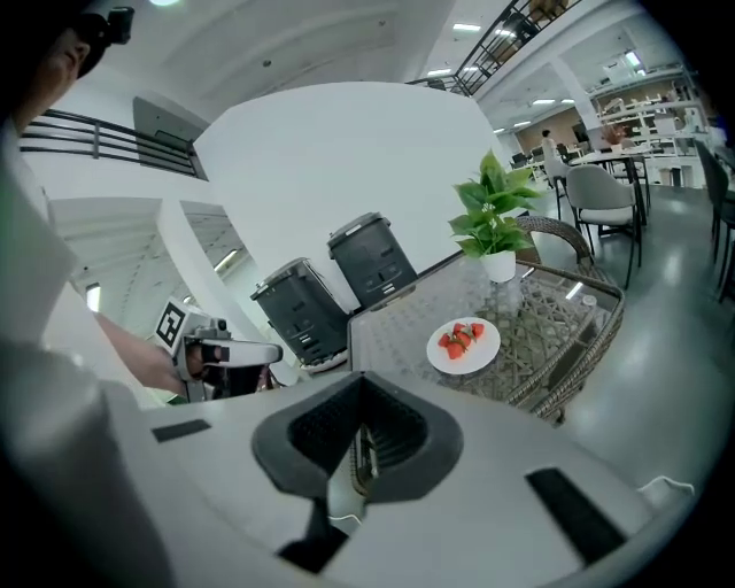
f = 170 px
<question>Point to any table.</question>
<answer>(396, 311)</answer>
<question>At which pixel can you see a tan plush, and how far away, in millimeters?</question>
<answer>tan plush not visible</answer>
